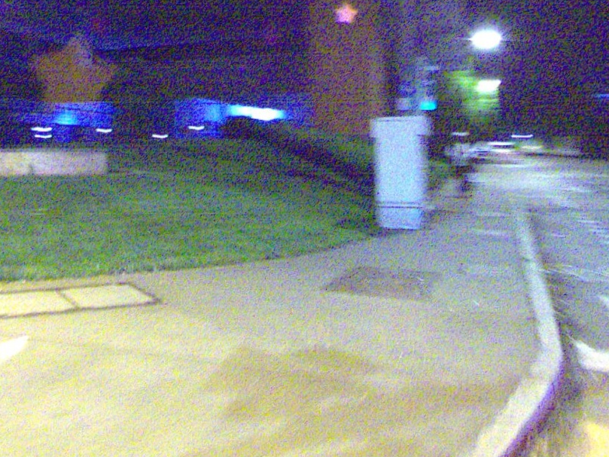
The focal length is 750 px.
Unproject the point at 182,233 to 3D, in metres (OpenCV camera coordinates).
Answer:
(-1.54, 0.06, 9.42)

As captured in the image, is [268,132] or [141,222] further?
[268,132]

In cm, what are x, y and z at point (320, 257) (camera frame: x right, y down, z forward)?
(17, 32, 940)

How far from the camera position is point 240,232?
10001 millimetres

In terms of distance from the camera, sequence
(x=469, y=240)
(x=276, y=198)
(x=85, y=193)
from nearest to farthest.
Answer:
(x=85, y=193), (x=469, y=240), (x=276, y=198)

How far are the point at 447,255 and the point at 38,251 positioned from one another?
16.6 ft

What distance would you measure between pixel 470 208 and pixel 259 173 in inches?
191

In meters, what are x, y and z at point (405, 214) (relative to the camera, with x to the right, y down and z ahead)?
(1.67, -0.26, 13.42)

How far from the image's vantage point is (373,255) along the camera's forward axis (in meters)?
9.64

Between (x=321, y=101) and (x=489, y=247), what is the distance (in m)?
28.2

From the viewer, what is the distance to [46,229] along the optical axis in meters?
8.72

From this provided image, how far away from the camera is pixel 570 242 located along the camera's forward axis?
13.0 m

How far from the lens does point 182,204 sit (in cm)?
1080

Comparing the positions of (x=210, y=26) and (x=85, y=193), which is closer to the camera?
(x=85, y=193)

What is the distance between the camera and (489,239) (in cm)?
1223

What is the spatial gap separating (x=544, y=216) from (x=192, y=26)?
46.1 meters

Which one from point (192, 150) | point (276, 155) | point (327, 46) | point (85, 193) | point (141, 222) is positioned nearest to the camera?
point (141, 222)

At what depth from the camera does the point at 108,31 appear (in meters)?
59.6

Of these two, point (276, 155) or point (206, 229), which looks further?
point (276, 155)

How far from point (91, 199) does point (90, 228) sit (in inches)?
48.3

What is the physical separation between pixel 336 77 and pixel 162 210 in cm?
2910

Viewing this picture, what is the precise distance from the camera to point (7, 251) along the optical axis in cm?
786

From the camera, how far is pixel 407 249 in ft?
33.8
